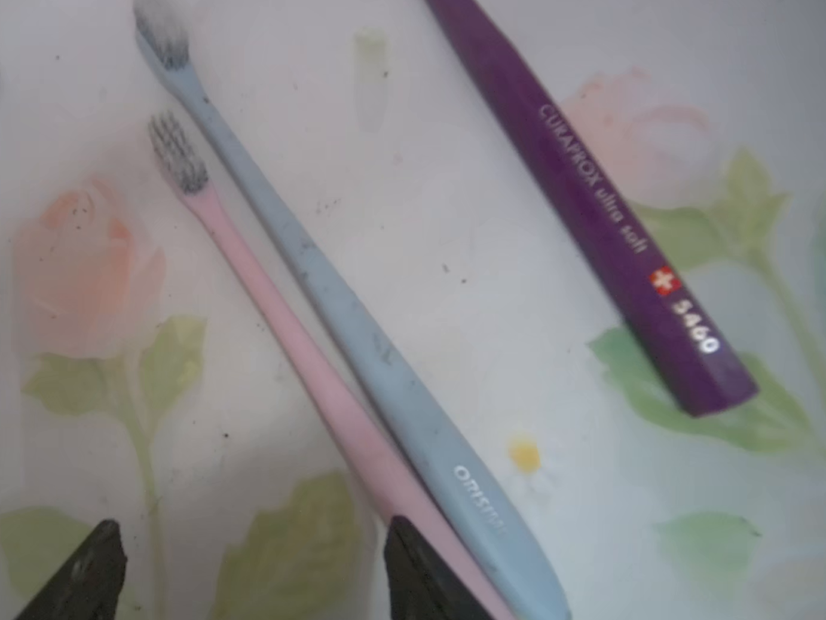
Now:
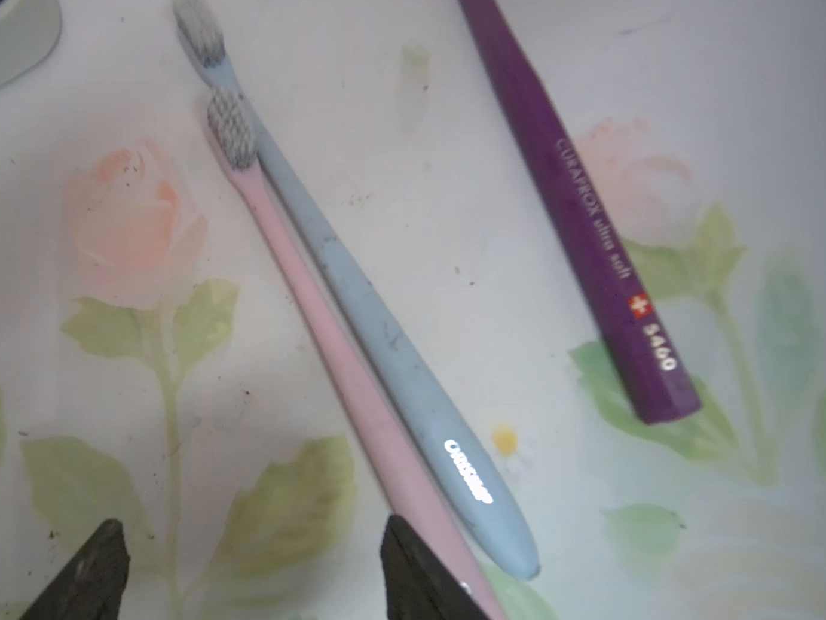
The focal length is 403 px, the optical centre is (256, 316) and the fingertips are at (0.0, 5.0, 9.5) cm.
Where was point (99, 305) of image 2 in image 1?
[60, 360]
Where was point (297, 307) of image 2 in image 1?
[271, 334]
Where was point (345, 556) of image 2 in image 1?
[355, 613]
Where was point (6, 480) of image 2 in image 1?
out of view
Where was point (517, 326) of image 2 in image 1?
[523, 322]
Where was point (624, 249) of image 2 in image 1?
[637, 218]
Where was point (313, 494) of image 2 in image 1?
[311, 541]
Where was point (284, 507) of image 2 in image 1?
[280, 559]
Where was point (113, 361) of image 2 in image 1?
[80, 418]
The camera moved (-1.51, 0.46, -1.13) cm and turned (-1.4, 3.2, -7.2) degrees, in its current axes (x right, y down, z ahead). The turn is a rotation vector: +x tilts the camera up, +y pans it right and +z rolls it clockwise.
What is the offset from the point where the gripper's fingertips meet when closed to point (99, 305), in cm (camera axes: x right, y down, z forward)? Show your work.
Match in image 1: (60, 360)
Lens distortion: small
Corrected for the turn = (60, 360) rotated by (1.4, -3.2, 7.2) degrees = (28, 324)
Parallax in x = 28 - 99 = -71 px
Pixels from centre = 28 - 256 = -228 px
Depth = (focal length * move right - pixels from centre * move ahead) / parallax = (403 * (-1.51) - (-228) * (-1.13)) / (-71) = (-608.53 - 257.64) / (-71) = -866.17 / (-71) = 12.2 cm
Right of the camera = (x - centre x) * depth / focal length = (99 - 256) * 12.2 / 403 = -4.8 cm
Down from the camera = (y - centre y) * depth / focal length = (305 - 316) * 12.2 / 403 = -0.3 cm
Offset = (right, down, depth) - fingertips = (-4.8, -0.3, 12.2) - (0.0, 5.0, 9.5) = (-4.8, -5.3, 2.7) cm
Between the fingers? no
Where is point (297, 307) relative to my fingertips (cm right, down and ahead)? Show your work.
Match in image 1: (271, 334)
Lens distortion: small
Corrected for the turn = (271, 334) rotated by (1.4, -3.2, 7.2) degrees = (247, 324)
Parallax in x = 247 - 297 = -50 px
Pixels from centre = 247 - 256 = -9 px
Depth = (focal length * move right - pixels from centre * move ahead) / parallax = (403 * (-1.51) - (-9) * (-1.13)) / (-50) = (-608.53 - 10.17) / (-50) = -618.7 / (-50) = 12.4 cm
Right of the camera = (x - centre x) * depth / focal length = (297 - 256) * 12.4 / 403 = 1.3 cm
Down from the camera = (y - centre y) * depth / focal length = (307 - 316) * 12.4 / 403 = -0.3 cm
Offset = (right, down, depth) - fingertips = (1.3, -0.3, 12.4) - (0.0, 5.0, 9.5) = (1.3, -5.3, 2.9) cm
Between the fingers? no
